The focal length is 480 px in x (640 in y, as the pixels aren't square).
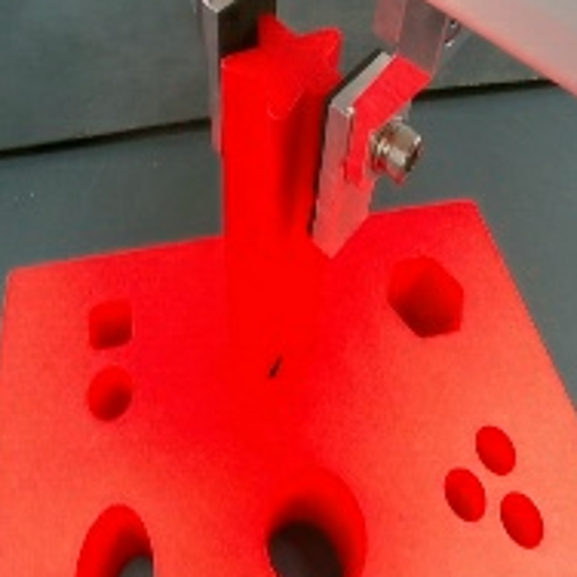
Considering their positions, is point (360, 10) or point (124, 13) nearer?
point (124, 13)

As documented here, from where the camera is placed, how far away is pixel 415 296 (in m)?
0.243

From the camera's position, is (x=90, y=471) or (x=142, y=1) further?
(x=142, y=1)

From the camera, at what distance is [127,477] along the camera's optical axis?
0.171 m

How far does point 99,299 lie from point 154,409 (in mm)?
49

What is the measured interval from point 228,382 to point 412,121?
0.771 feet

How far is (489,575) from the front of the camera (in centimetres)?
16.7

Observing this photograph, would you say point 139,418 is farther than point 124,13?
No

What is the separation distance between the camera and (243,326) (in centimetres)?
17.1

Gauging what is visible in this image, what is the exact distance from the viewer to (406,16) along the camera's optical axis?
0.098 meters

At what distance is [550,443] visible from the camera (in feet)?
0.629

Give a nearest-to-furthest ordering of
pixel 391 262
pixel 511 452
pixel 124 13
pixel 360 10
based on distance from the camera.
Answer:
pixel 511 452 → pixel 391 262 → pixel 124 13 → pixel 360 10

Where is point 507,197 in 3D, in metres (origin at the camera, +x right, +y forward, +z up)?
(0.144, 0.325, 0.045)

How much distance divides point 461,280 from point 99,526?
17.1 centimetres

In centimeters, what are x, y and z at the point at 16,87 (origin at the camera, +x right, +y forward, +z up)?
(-17.9, 30.0, 9.9)

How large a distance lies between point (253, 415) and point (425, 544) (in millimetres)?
69

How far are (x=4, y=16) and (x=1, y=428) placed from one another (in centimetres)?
21.8

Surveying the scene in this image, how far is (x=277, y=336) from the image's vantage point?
170 millimetres

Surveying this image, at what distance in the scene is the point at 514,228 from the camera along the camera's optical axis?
12.31 inches

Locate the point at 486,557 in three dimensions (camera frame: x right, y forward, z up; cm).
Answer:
(6.7, 17.0, -6.9)

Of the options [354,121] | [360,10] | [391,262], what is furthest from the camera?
[360,10]

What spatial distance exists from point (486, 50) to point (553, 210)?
107mm

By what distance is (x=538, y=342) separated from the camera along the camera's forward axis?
21.3 centimetres
